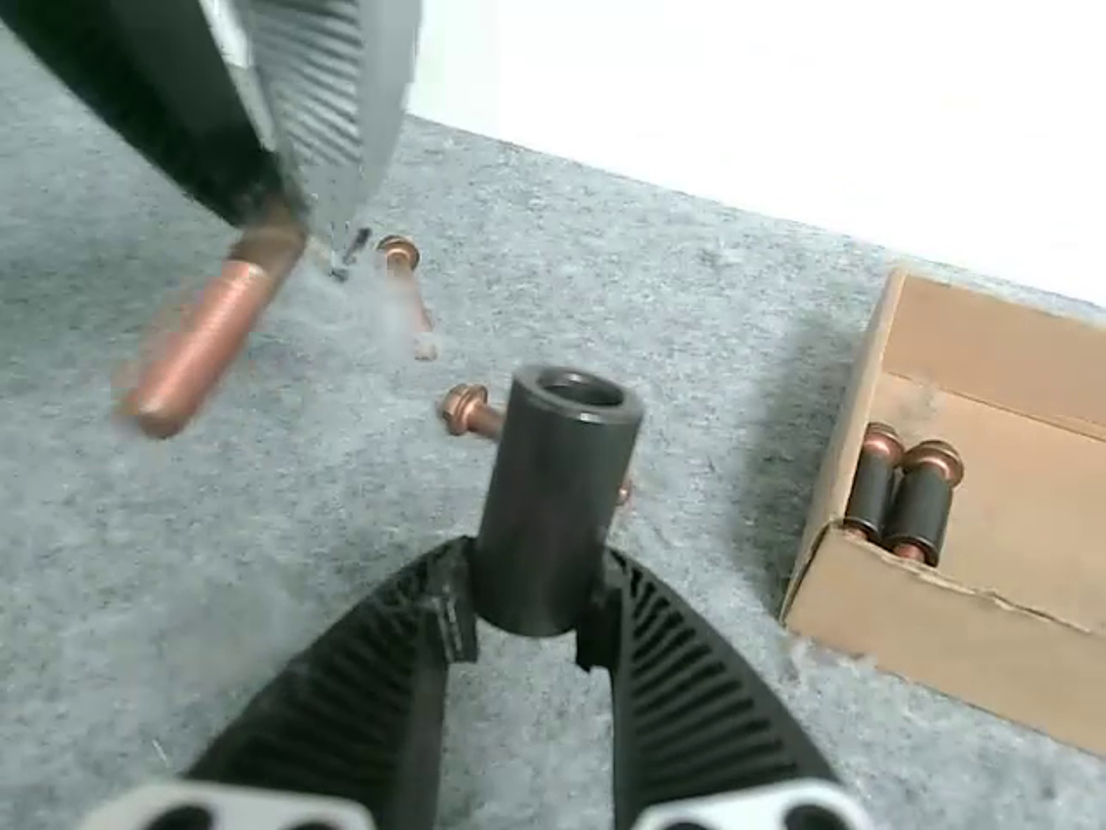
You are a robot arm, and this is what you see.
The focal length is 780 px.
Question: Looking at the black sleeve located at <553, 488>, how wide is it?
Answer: 18 millimeters.

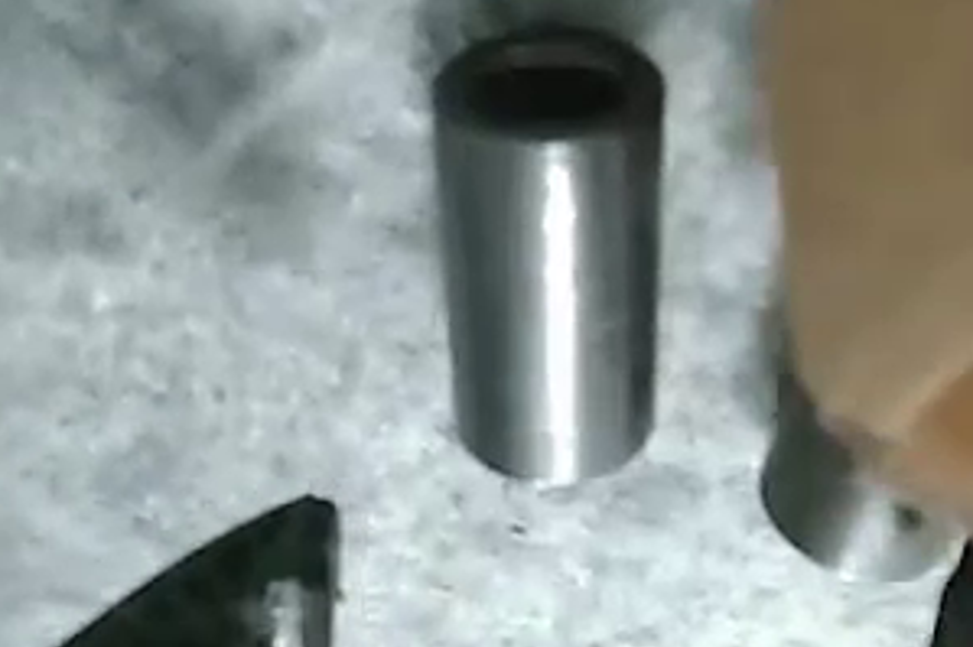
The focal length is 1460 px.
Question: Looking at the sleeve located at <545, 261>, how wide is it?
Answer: 18 millimeters.

